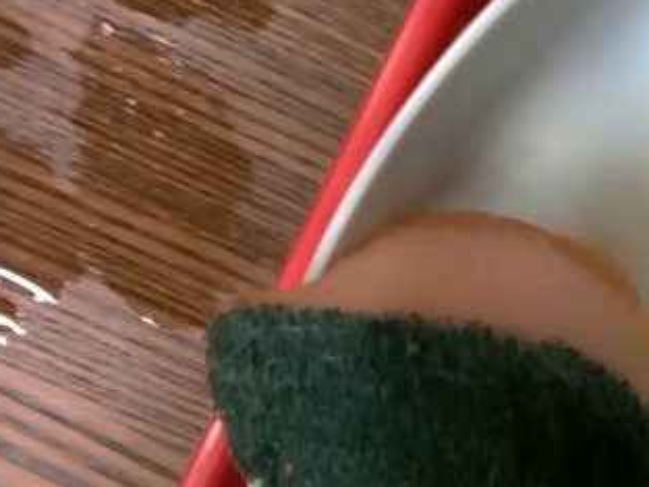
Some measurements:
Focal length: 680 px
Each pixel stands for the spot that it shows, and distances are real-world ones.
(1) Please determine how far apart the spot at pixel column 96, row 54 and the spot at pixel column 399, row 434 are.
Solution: 70 millimeters.
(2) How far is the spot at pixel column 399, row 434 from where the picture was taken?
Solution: 64 millimeters.
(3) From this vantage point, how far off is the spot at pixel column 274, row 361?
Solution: 69 millimeters.
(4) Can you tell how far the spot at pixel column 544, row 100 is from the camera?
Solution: 85 millimeters.
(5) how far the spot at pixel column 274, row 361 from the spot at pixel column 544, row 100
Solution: 48 millimeters.
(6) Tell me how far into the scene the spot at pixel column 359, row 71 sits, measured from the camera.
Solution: 94 millimeters.
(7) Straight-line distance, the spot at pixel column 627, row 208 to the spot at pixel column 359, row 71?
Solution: 41 millimeters.
